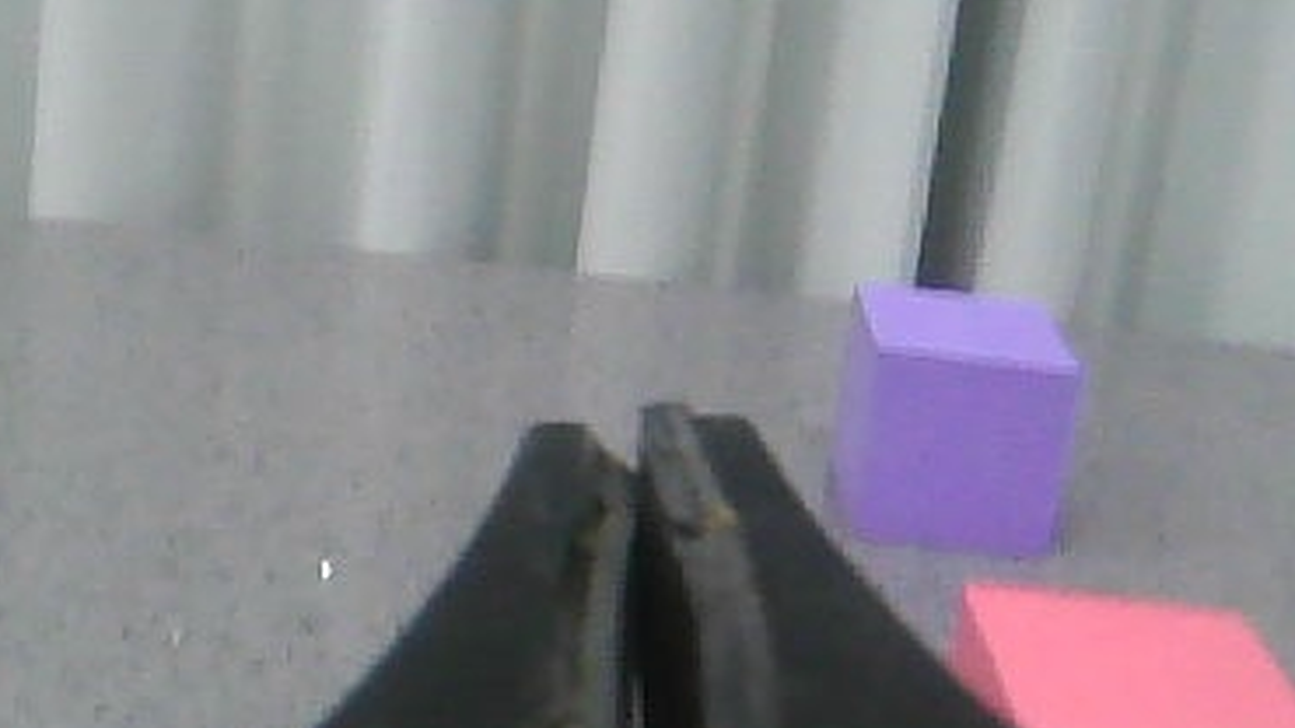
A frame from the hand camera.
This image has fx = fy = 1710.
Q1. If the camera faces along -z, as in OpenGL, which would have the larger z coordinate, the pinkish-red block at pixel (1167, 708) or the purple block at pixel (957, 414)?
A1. the pinkish-red block

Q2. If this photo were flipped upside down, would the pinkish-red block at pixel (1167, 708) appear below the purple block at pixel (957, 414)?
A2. no

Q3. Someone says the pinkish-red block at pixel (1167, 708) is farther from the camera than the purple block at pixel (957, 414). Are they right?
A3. no

